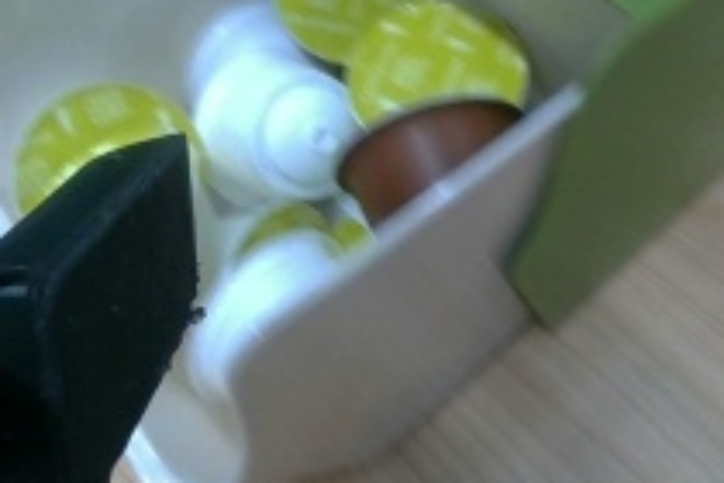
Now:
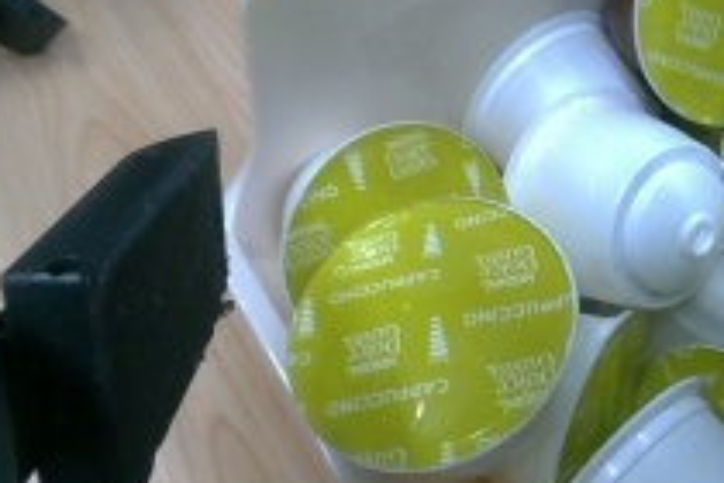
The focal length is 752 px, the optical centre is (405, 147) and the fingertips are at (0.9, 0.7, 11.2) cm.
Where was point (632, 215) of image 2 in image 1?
[268, 128]
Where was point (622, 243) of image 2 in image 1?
[265, 149]
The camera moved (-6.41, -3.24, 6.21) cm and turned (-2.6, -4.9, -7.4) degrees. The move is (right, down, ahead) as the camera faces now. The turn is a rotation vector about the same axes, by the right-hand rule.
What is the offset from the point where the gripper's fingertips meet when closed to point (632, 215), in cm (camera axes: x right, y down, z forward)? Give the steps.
Match in image 1: (268, 128)
Lens distortion: small
Without the rotation = (268, 128) rotated by (2.6, 4.9, 7.4) degrees = (339, 81)
Parallax in x = 339 − 632 = -293 px
Pixels from centre = 339 − 405 = -66 px
Depth = (focal length × move right − pixels from centre × move ahead) / parallax = (752 × (-6.41) − (-66) × 6.21) / (-293) = (-4820.32 − (-409.86)) / (-293) = -4410.46 / (-293) = 15.1 cm
Right of the camera = (x − centre x) × depth / focal length = (632 − 405) × 15.1 / 752 = 4.6 cm
Down from the camera = (y − centre y) × depth / focal length = (215 − 147) × 15.1 / 752 = 1.4 cm
Offset = (right, down, depth) − fingertips = (4.6, 1.4, 15.1) − (0.9, 0.7, 11.2) = (3.7, 0.7, 3.9) cm
Between the fingers? no
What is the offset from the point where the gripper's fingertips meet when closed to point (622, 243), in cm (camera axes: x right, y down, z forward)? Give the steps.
Match in image 1: (265, 149)
Lens distortion: small
Without the rotation = (265, 149) rotated by (2.6, 4.9, 7.4) degrees = (333, 101)
Parallax in x = 333 − 622 = -289 px
Pixels from centre = 333 − 405 = -72 px
Depth = (focal length × move right − pixels from centre × move ahead) / parallax = (752 × (-6.41) − (-72) × 6.21) / (-289) = (-4820.32 − (-447.12)) / (-289) = -4373.2 / (-289) = 15.1 cm
Right of the camera = (x − centre x) × depth / focal length = (622 − 405) × 15.1 / 752 = 4.4 cm
Down from the camera = (y − centre y) × depth / focal length = (243 − 147) × 15.1 / 752 = 1.9 cm
Offset = (right, down, depth) − fingertips = (4.4, 1.9, 15.1) − (0.9, 0.7, 11.2) = (3.5, 1.2, 3.9) cm
Between the fingers? no
